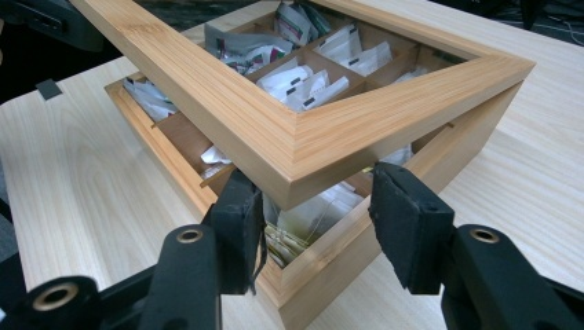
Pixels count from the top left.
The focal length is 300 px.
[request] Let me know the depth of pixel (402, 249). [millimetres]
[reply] Pixel (402, 249) sits about 76 millimetres away.
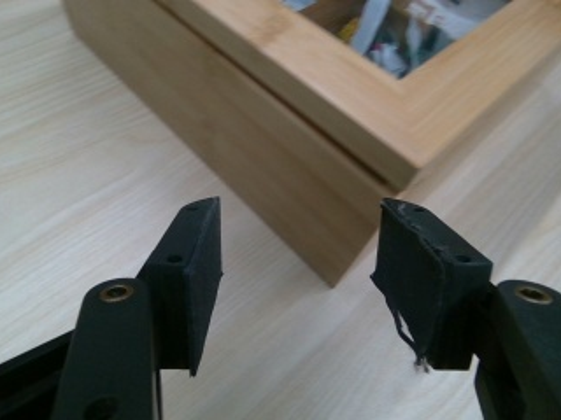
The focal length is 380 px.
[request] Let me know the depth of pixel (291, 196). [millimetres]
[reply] Pixel (291, 196) sits about 153 millimetres away.
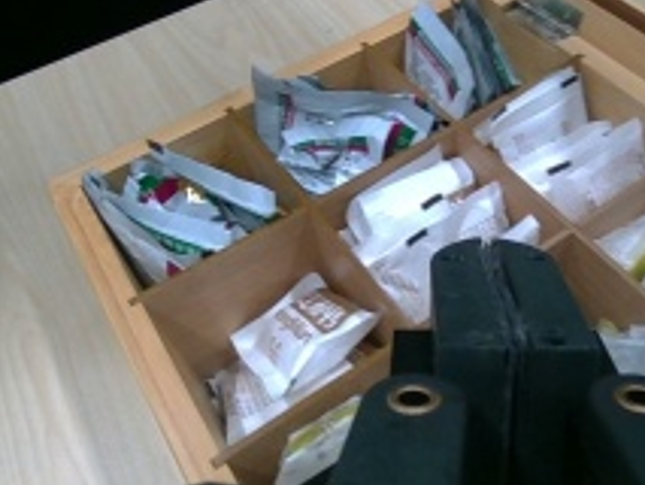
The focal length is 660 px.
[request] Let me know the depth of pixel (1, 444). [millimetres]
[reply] Pixel (1, 444) sits about 304 millimetres away.
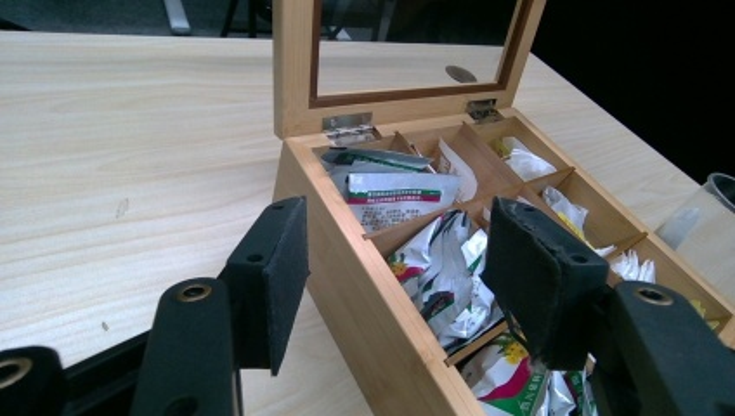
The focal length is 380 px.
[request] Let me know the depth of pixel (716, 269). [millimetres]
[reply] Pixel (716, 269) sits about 345 millimetres away.
